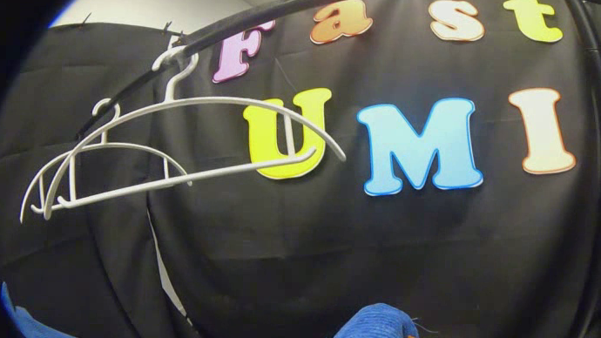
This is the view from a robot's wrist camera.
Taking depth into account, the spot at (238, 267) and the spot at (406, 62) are 0.99 meters apart.
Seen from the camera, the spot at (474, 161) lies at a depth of 0.69 meters.
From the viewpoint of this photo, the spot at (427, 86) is 0.78 meters away.
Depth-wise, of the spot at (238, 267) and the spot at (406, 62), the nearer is the spot at (406, 62).
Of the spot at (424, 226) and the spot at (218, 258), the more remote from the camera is the spot at (218, 258).
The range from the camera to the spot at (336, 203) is 0.84 meters.
